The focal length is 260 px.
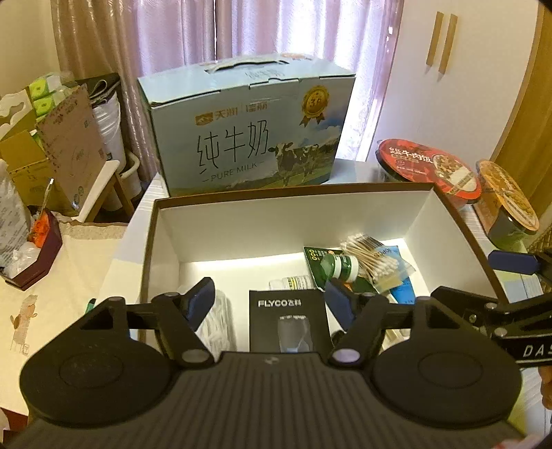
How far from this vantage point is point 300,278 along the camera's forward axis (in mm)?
310

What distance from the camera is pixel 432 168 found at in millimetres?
352

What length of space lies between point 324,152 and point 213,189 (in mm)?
184

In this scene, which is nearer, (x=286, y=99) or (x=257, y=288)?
(x=286, y=99)

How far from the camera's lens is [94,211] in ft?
2.839

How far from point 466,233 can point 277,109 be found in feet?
0.875

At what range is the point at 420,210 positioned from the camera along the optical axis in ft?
1.049

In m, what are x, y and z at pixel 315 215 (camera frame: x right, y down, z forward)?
(0.050, -0.005, 0.291)

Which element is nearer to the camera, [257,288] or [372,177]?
[257,288]

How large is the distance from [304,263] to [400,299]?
134mm

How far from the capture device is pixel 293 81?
262 mm

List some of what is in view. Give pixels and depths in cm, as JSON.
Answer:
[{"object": "white wall", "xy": [466, 86], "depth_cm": 50.5}]

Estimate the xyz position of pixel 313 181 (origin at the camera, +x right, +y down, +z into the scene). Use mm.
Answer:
(70, -65, 424)

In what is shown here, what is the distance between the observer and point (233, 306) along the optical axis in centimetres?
28.8

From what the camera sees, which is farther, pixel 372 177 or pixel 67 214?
pixel 67 214

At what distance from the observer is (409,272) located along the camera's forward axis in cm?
28.3

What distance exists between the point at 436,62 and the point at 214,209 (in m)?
0.878

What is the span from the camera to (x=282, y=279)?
12.18 inches
